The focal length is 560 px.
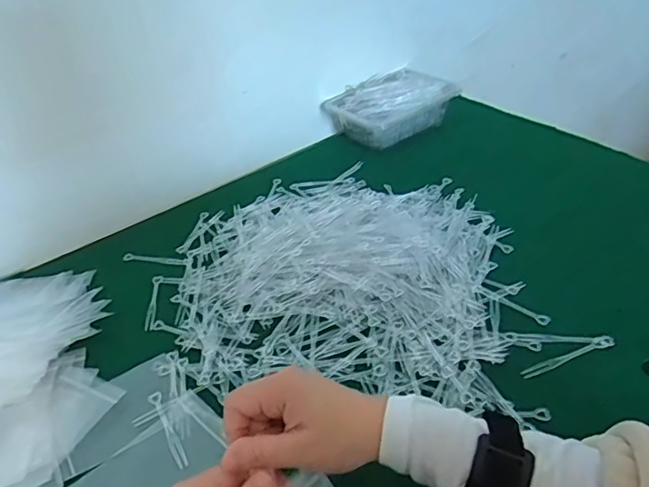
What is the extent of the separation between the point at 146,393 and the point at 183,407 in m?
0.042

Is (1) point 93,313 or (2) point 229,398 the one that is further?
(1) point 93,313

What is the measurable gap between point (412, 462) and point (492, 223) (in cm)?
35.2

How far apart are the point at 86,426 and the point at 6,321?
0.578ft

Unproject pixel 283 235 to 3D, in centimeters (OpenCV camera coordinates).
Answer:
(-4.7, -0.9, 64.4)

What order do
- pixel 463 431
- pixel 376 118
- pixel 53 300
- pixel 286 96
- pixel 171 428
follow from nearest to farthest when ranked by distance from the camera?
pixel 463 431, pixel 171 428, pixel 53 300, pixel 376 118, pixel 286 96

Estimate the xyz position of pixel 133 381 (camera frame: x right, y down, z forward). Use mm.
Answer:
(-179, 128, 526)

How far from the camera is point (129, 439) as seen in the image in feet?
1.567

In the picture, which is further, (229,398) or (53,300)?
(53,300)

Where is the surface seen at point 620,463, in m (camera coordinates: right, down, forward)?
(0.178, 0.133, 0.339)

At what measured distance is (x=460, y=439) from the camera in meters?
0.359

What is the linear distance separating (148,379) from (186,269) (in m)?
0.156

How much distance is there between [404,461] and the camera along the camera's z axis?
0.366 metres

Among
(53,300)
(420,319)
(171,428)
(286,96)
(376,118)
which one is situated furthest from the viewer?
(286,96)

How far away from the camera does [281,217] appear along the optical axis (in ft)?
2.224

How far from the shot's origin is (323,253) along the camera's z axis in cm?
61.0

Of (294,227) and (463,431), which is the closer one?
(463,431)

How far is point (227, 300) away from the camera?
59.5 cm

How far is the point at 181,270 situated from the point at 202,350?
13.3 centimetres

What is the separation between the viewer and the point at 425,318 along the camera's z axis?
541mm

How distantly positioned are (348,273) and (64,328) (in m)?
0.293

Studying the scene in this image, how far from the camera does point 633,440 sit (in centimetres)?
35.5

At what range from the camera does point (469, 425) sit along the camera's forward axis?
0.369 m
